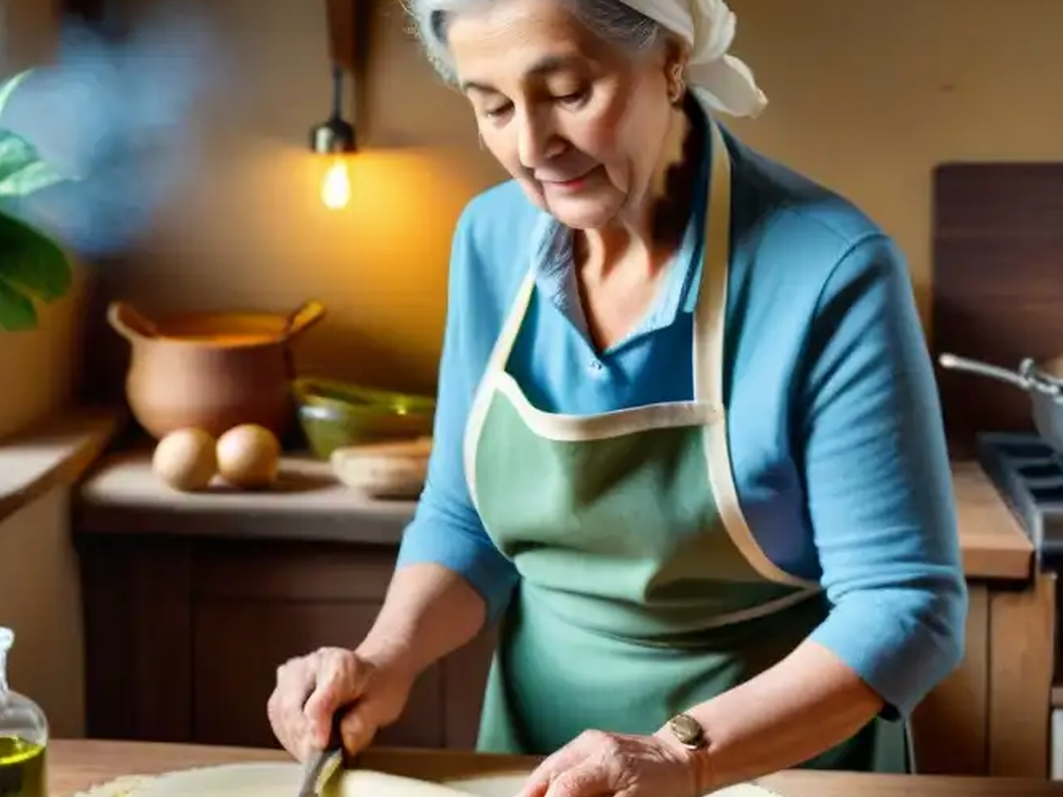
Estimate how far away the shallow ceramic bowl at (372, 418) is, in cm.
276.0
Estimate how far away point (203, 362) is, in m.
2.771
